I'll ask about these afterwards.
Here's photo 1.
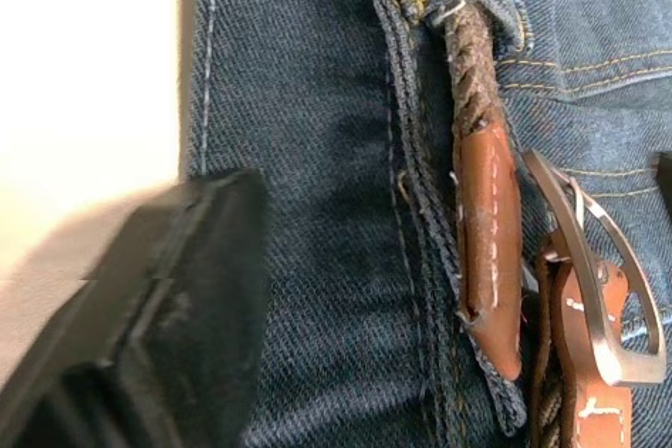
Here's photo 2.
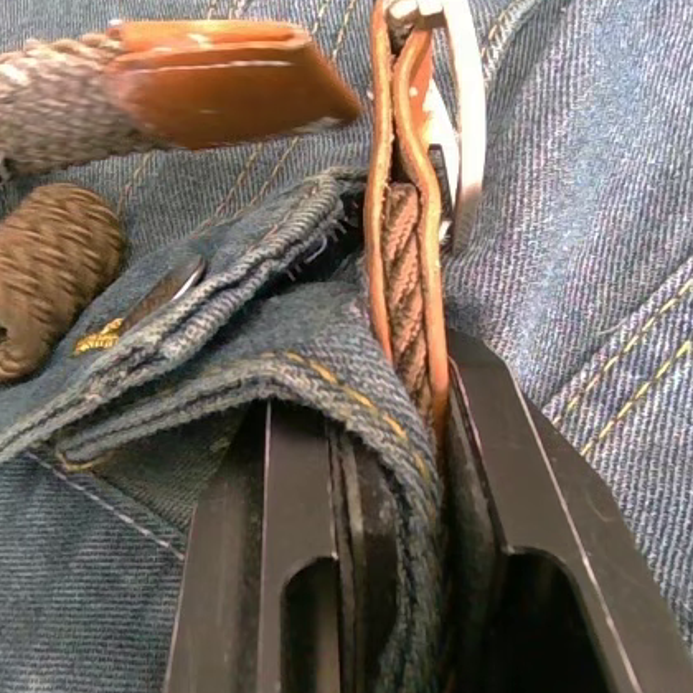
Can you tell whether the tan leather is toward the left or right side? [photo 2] left
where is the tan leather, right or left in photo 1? right
